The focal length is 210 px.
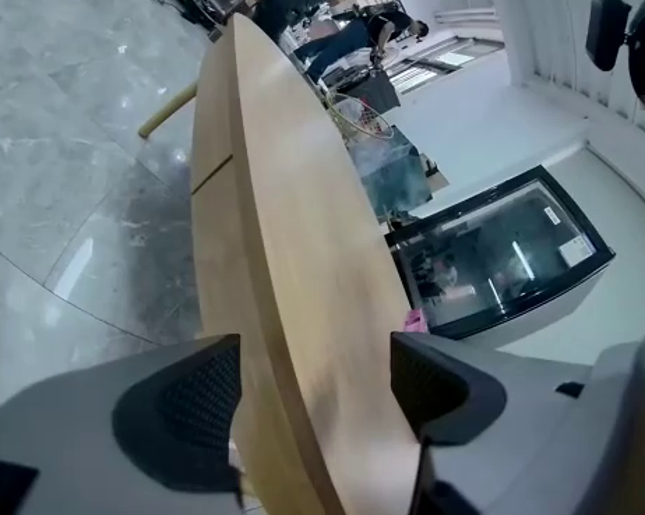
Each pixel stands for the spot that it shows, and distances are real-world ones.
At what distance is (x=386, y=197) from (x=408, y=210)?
0.25 m

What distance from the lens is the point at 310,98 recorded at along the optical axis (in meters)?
0.49

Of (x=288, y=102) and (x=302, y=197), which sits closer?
(x=302, y=197)

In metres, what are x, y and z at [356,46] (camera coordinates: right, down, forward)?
(0.413, -2.470, 1.745)

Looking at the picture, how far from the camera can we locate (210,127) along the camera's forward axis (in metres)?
0.17

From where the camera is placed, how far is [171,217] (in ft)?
1.66

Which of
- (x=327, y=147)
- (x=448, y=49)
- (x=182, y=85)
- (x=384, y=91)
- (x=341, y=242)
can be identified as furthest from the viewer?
(x=448, y=49)

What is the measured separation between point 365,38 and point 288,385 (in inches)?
118.26

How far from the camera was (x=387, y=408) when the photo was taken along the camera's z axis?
0.19 meters

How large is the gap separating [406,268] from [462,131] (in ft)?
6.83

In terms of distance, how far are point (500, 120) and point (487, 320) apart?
2.33 meters

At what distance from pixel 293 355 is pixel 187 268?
20.83 inches

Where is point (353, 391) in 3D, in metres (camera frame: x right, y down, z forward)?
(0.023, 0.100, 0.145)

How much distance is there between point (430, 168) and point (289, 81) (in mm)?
1660

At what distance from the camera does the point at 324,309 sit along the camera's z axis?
0.501 feet

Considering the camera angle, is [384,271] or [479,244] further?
[479,244]

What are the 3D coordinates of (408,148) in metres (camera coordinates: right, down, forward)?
(0.594, -0.735, 1.259)

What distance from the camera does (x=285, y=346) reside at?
106 millimetres

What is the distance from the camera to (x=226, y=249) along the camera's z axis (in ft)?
0.45

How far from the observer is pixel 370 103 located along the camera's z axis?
2.14m

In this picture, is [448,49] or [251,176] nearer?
[251,176]

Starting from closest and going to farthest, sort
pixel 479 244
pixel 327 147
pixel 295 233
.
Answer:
1. pixel 295 233
2. pixel 327 147
3. pixel 479 244

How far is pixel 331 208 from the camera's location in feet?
0.83
